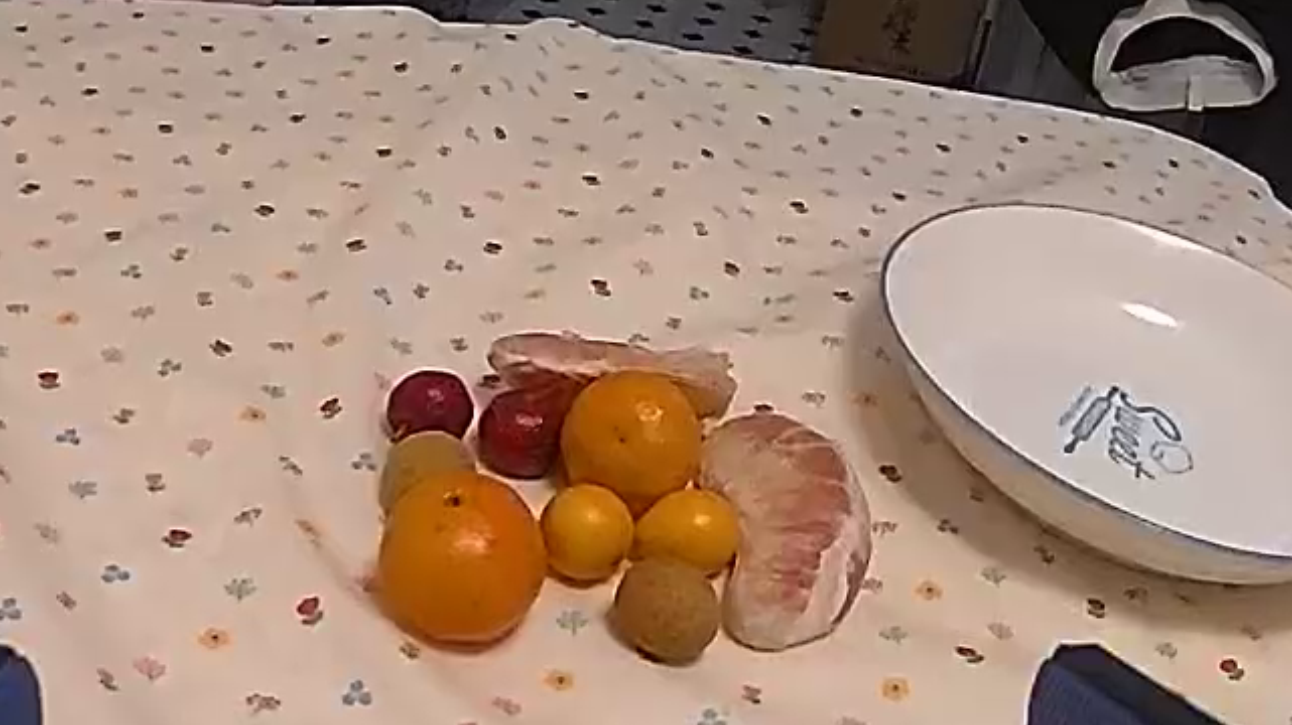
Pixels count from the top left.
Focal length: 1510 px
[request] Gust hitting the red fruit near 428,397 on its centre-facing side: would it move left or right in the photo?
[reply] left
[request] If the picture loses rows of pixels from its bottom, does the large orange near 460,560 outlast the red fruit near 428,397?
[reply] no
